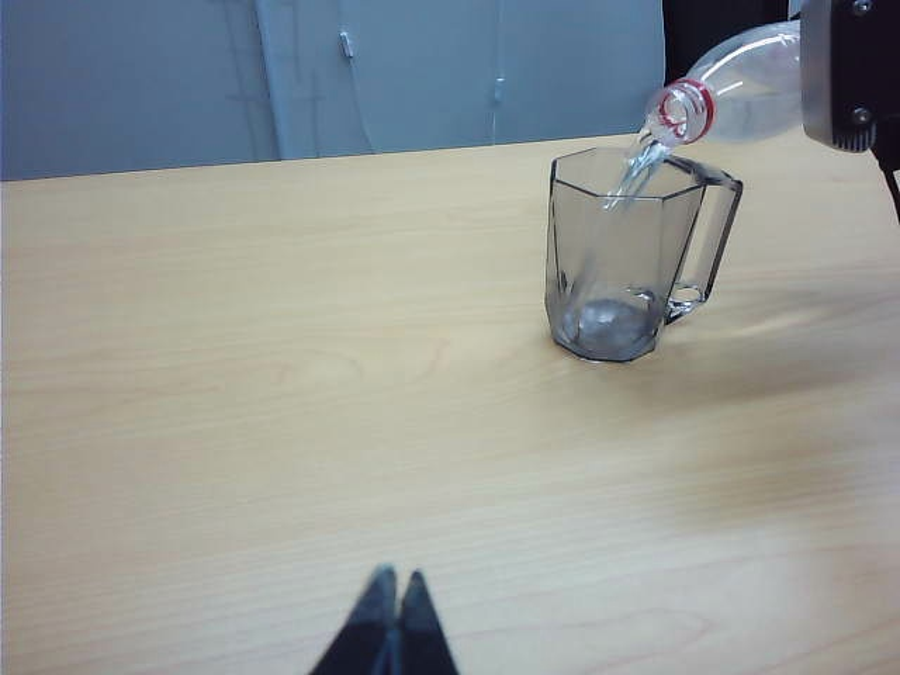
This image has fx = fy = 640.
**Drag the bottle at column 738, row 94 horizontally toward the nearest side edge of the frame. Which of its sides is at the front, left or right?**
Right

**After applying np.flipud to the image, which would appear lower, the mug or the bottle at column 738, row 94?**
The bottle

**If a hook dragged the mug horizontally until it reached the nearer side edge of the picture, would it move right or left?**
Right

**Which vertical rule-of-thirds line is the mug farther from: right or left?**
Left

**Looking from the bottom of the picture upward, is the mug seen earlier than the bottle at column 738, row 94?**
Yes

